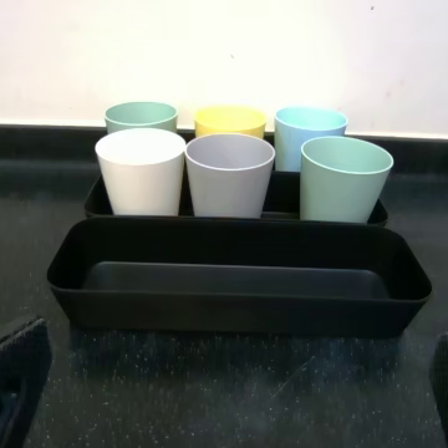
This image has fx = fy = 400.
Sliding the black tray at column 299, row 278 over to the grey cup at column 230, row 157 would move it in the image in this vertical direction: up.
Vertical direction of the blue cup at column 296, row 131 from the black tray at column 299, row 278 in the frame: up
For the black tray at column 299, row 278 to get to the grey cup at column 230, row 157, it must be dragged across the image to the left.
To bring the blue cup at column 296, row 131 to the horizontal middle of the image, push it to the left.
